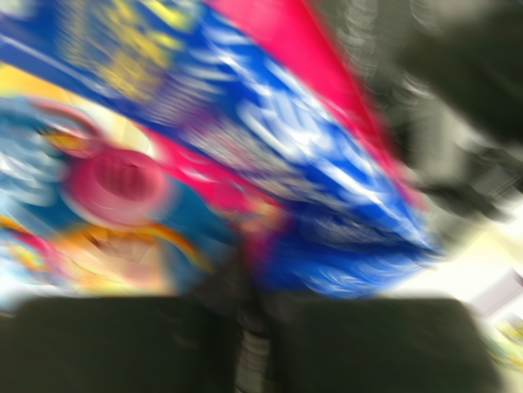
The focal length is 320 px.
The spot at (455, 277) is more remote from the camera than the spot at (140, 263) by 74.1 centimeters.
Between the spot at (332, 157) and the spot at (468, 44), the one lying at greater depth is the spot at (468, 44).
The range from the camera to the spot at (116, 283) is 13.8 centimeters.
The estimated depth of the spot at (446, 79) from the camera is 16.9 centimeters.
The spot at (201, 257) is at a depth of 13.9 centimeters.
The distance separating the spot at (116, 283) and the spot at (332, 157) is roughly 10.7 centimeters.
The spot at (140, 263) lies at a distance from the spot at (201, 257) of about 2.6 centimeters.
